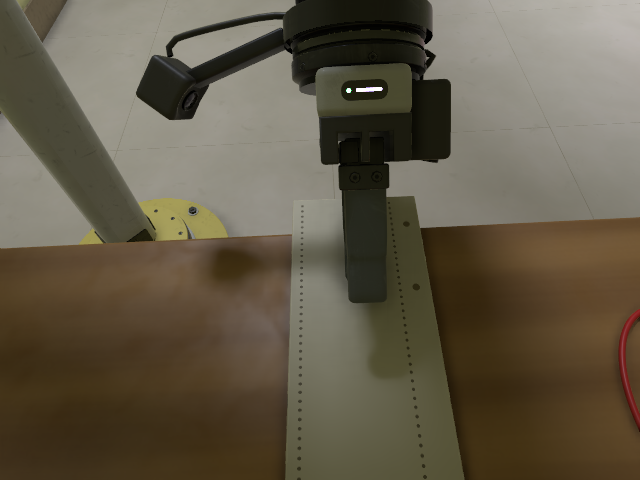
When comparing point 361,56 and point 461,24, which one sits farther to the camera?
point 461,24

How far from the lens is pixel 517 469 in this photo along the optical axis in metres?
0.201

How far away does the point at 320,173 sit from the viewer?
115.5 cm

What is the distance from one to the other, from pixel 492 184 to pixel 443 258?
92.5 centimetres

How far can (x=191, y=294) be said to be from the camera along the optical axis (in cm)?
26.0

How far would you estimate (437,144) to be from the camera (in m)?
0.203

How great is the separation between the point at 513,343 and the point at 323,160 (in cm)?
14.2

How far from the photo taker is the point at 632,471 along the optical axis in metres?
0.198

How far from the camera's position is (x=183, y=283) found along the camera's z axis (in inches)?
10.41

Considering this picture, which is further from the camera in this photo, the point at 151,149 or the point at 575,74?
the point at 575,74

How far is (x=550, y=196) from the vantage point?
1.076 m

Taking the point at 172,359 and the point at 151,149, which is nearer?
the point at 172,359

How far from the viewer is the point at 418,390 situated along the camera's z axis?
219 mm

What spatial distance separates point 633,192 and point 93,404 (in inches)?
48.48

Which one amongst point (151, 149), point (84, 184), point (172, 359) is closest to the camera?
point (172, 359)

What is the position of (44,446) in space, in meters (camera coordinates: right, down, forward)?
(-0.134, 0.101, 0.216)

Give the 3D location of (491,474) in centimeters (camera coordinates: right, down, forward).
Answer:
(7.7, 10.6, 20.0)

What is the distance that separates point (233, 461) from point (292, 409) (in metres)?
0.035

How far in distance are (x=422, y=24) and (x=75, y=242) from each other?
1.083 meters

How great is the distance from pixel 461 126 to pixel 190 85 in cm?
113.8

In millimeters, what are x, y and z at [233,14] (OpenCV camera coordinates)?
(-318, -830, 1630)

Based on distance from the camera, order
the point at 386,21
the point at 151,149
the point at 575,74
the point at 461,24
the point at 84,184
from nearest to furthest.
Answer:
the point at 386,21
the point at 84,184
the point at 151,149
the point at 575,74
the point at 461,24

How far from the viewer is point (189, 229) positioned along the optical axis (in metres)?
0.982
